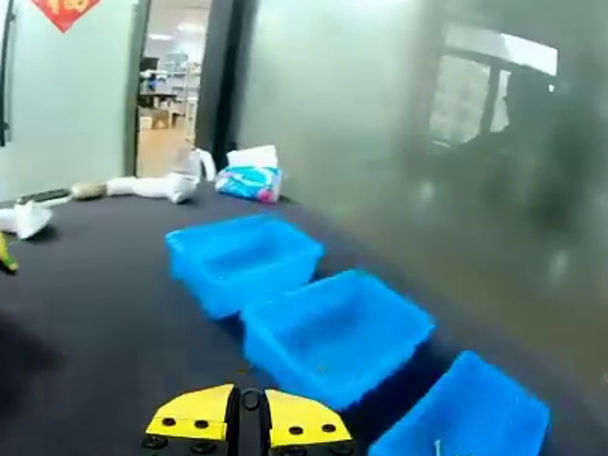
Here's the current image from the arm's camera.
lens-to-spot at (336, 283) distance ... 13.5 inches.
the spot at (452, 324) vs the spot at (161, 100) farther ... The spot at (161, 100).
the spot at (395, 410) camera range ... 9.9 inches.
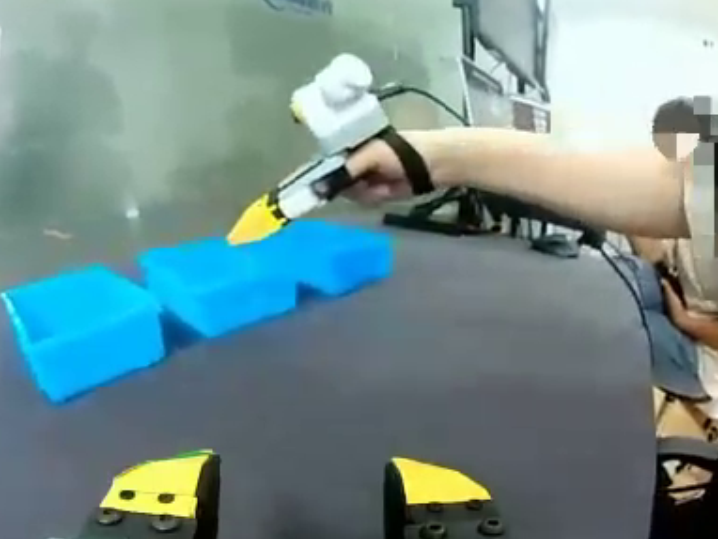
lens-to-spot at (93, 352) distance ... 9.3 inches.
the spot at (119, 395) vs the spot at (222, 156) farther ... The spot at (222, 156).
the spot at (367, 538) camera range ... 6.1 inches.
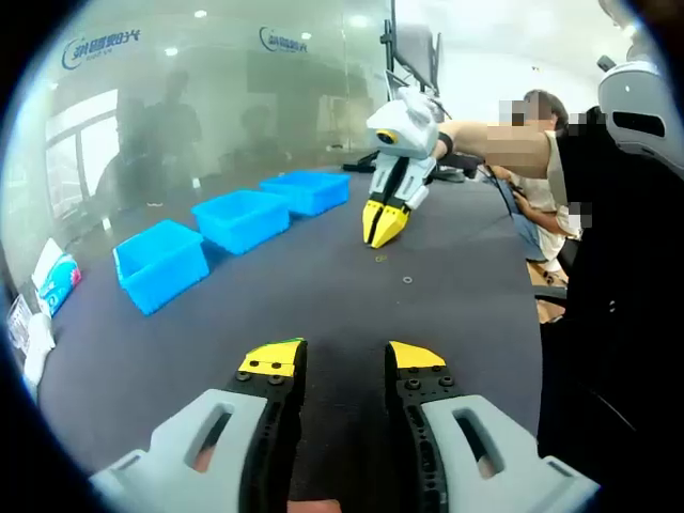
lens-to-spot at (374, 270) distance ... 9.8 inches.
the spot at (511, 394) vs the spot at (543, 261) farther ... The spot at (543, 261).
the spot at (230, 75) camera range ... 17.1 inches.
